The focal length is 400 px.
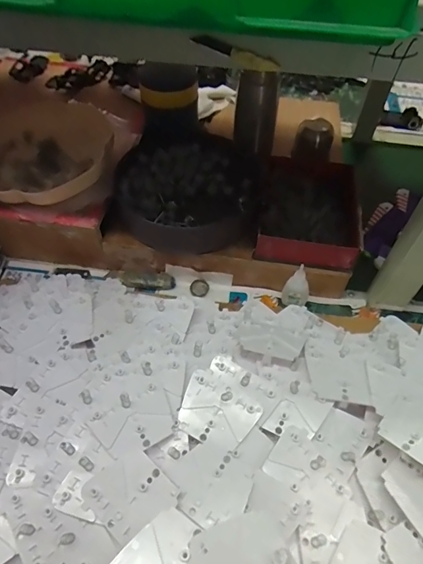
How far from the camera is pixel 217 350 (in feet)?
1.534

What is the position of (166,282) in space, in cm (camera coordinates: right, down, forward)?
(-6.6, 0.0, 57.6)

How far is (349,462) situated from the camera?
0.404 meters

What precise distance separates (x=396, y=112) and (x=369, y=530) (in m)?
0.822

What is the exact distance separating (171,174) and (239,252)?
0.548 feet

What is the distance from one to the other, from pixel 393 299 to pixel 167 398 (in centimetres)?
31.7

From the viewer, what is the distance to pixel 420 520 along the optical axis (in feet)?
1.155

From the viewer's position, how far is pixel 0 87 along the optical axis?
733mm

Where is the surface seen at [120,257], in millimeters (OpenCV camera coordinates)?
(-131, -35, 572)

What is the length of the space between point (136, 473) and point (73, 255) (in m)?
0.330

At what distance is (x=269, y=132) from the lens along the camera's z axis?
2.043 feet

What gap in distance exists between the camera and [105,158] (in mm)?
552

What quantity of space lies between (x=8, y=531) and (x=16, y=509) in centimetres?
1.7

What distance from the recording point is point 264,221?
0.540 meters

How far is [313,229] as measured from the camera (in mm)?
539

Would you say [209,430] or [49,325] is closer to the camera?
[209,430]

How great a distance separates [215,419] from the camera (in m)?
0.416

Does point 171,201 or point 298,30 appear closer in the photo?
point 298,30

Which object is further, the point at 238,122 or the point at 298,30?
the point at 238,122

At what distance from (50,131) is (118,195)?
214 mm

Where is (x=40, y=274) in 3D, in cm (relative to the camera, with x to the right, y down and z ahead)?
(-25.2, -1.1, 58.4)

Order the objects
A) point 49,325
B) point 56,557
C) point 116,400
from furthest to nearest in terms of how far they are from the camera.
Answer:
1. point 49,325
2. point 116,400
3. point 56,557

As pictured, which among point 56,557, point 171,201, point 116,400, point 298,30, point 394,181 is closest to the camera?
point 298,30
